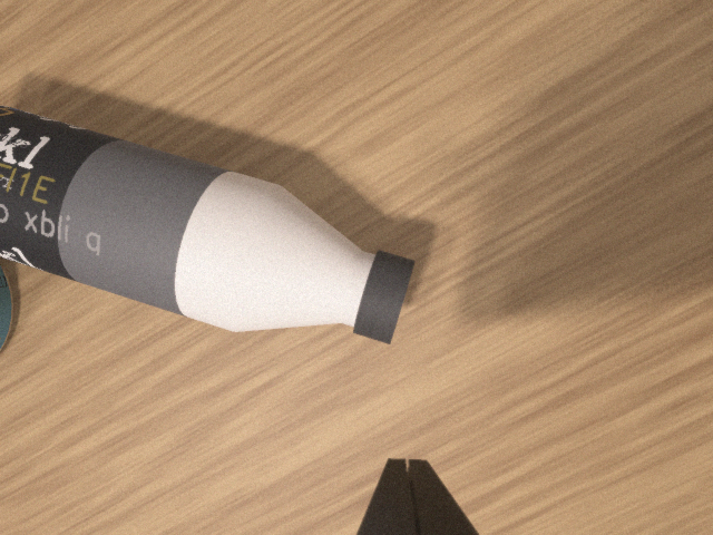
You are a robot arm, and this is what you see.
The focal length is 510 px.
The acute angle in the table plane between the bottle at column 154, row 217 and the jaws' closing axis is 15°.
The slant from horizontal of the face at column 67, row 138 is 55°.
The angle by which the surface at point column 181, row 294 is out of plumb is 54°.
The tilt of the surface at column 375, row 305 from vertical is 83°.
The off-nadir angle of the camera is 7°.
